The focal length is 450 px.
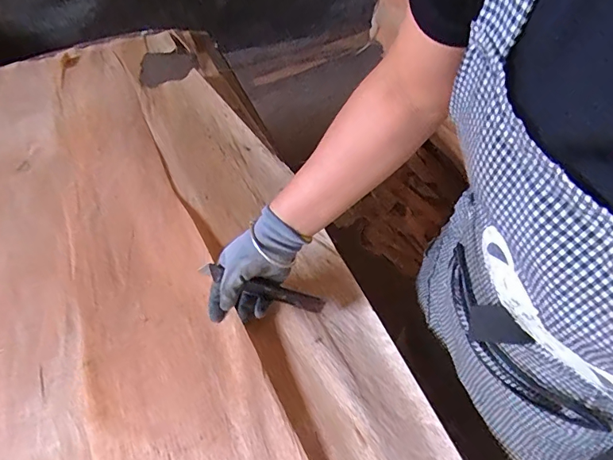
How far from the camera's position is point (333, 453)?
0.47m

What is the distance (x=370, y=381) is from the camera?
0.53 m

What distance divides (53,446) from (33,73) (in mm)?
851

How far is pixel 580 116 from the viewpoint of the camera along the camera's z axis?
0.20 meters

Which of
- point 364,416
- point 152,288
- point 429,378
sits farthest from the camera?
point 429,378

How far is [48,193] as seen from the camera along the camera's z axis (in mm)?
745

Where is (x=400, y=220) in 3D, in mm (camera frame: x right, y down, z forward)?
(346, -34, 1664)

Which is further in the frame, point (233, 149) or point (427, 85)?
point (233, 149)

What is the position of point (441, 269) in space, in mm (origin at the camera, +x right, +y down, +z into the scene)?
(173, 50, 578)

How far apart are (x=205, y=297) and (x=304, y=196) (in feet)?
0.69

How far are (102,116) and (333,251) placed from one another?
0.56 metres

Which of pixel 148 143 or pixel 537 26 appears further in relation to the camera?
pixel 148 143

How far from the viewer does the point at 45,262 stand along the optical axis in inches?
25.94

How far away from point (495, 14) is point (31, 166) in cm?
81.1

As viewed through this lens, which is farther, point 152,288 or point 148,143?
point 148,143

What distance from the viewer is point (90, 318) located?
22.92 inches

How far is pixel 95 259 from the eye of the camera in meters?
0.64

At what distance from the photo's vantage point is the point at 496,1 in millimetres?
223

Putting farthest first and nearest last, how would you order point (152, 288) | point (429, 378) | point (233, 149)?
1. point (233, 149)
2. point (429, 378)
3. point (152, 288)

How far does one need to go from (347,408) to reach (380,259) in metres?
1.19

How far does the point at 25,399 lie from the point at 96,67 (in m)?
0.77

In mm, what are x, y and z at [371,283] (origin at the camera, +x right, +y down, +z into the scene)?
(238, 197, 1663)

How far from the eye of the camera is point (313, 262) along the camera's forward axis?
0.67 meters
